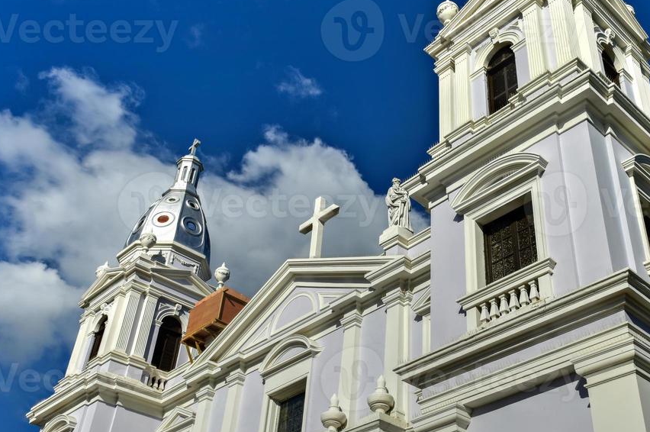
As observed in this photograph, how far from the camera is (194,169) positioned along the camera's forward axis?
92.8 feet

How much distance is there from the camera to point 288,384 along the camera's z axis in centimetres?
1677

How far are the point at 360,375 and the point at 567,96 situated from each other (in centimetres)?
705

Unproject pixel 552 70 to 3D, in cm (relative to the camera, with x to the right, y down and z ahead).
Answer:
(381, -244, 1220)

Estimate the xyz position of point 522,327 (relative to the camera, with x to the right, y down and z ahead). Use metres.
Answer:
(2.64, 1.48, 9.71)

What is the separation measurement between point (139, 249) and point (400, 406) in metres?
13.1

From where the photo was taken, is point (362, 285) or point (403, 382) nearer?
point (403, 382)

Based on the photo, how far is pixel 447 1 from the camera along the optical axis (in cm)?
1604

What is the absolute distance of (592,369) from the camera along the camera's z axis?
28.9ft

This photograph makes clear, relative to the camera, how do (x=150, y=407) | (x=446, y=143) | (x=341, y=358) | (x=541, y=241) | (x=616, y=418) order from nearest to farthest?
(x=616, y=418), (x=541, y=241), (x=446, y=143), (x=341, y=358), (x=150, y=407)

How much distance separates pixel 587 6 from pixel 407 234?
6.12 m

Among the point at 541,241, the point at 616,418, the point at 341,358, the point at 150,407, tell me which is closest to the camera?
the point at 616,418

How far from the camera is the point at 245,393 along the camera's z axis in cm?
1792

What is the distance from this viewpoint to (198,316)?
21412mm

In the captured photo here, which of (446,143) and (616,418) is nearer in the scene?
(616,418)

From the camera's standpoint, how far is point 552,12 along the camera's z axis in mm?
13112

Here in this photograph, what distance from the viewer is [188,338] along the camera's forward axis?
2140cm

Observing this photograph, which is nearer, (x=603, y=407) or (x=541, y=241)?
(x=603, y=407)

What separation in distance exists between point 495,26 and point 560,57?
6.99 ft

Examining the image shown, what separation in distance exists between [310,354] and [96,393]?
7154mm

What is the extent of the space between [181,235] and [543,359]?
1803 centimetres

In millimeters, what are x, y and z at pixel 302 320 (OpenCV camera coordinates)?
(-493, 2397, 17154)

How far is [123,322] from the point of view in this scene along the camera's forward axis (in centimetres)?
2251
